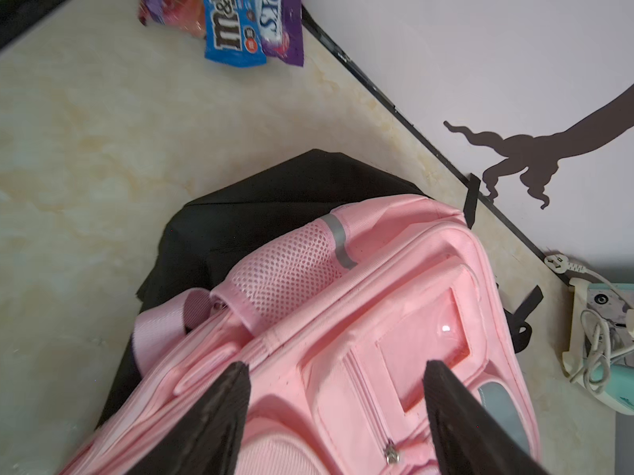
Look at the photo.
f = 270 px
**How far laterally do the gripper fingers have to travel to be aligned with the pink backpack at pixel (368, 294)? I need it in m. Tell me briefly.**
Best guess: 0.024 m right.

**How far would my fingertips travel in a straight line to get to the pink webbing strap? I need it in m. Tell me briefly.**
0.115 m away.

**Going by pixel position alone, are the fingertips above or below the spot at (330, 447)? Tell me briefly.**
In the picture, the fingertips are above the spot at (330, 447).

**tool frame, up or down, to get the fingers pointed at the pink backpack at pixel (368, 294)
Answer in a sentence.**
Move down.

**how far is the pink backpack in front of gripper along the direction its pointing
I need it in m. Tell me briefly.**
Something like 0.077 m.

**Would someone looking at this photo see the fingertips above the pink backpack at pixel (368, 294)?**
No.

